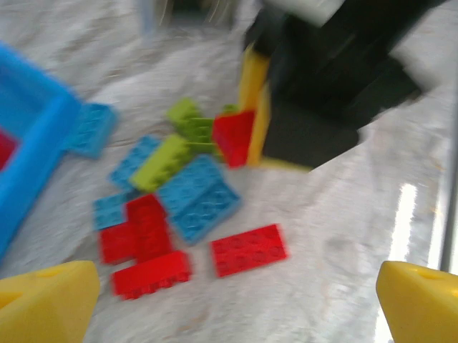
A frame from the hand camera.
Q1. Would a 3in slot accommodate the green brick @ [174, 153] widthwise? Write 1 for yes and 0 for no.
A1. 1

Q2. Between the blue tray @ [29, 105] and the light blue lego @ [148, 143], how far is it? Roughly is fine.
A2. ~7in

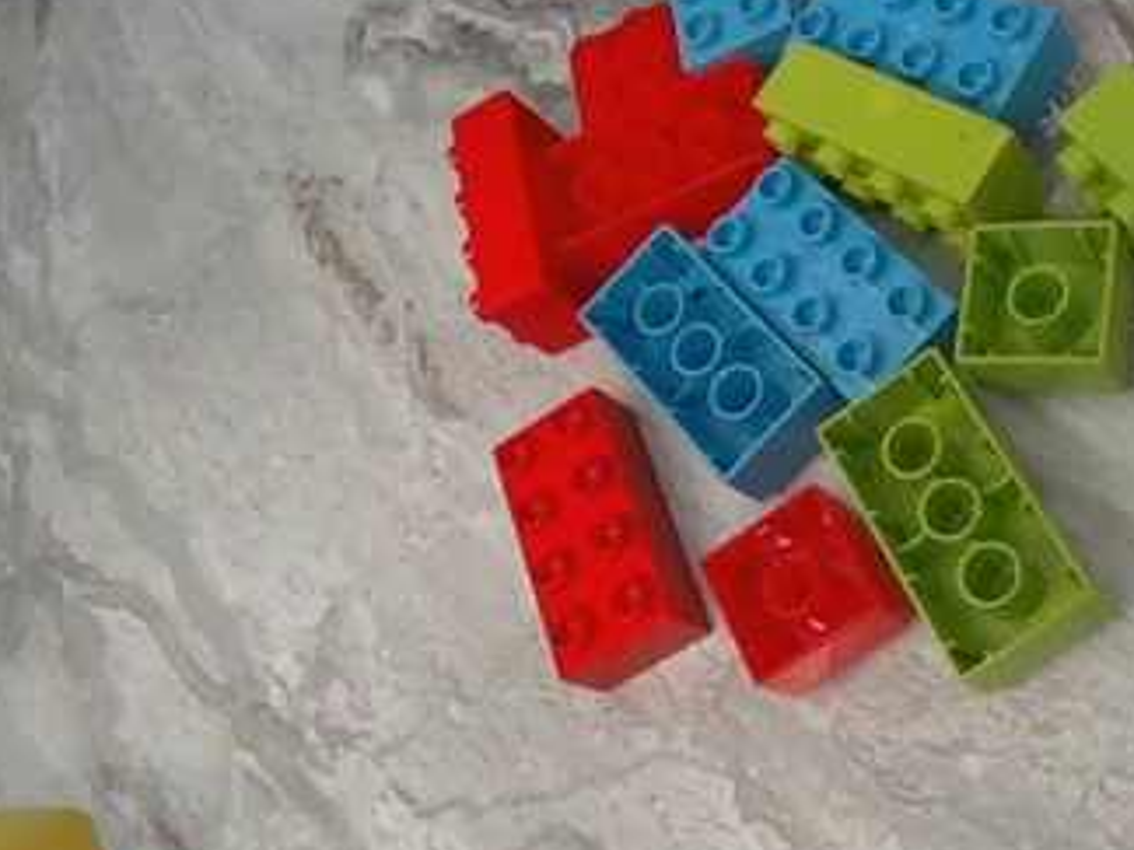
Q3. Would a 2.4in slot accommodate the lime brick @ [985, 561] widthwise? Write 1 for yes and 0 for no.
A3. 1

